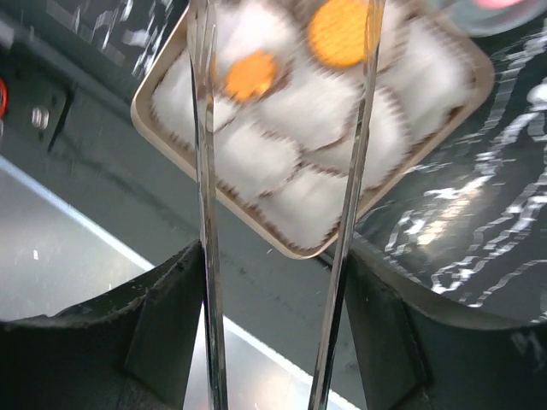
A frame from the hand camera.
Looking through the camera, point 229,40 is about 0.251 m away.
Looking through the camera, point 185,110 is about 0.280 m away.
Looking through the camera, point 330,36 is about 0.241 m away.
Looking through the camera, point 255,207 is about 0.282 m away.
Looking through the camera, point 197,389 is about 0.406 m away.
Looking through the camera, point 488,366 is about 0.051 m away.
